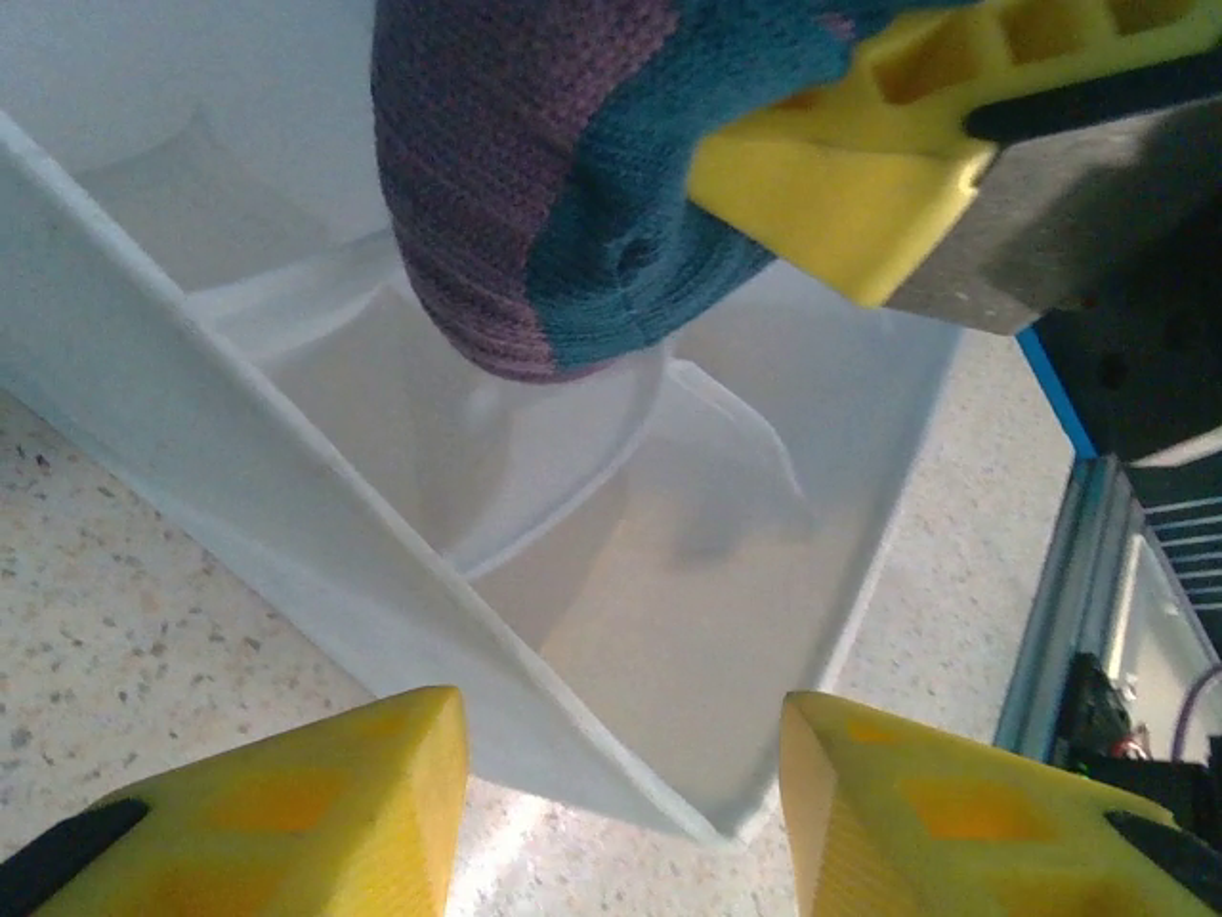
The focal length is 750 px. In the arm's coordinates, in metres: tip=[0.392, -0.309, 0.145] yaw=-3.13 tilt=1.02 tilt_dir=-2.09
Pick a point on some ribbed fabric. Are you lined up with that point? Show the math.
Ribbed fabric: pixel (541, 123)
Where the gripper would land if lowered straight down: (300, 726)
Gap right in the picture ≈ -0.027 m (measured parallel to the ground, though from here the point appears right of the landing spot)
Gap up in the picture ≈ 0.068 m
Picture right, in the arm's axes = (cos(yaw), sin(yaw)) = (cos(-3.13), sin(-3.13)) = (-1.000, -0.012)
Picture up, in the arm's axes = (-sin(yaw), cos(yaw)) = (0.012, -1.000)
Move = gap right * picture right + gap up * picture up = -0.027 * (-1.000, -0.012) + 0.068 * (0.012, -1.000) = (0.028, -0.068) m
Goal = tip + move = (0.392, -0.309) + (0.028, -0.068) = (0.420, -0.377) m
Length of the move = sqrt(0.028^2 + (-0.068)^2) = 0.074 m
Lined up (within 0.02 m)? 0.074 >= 0.02, so no
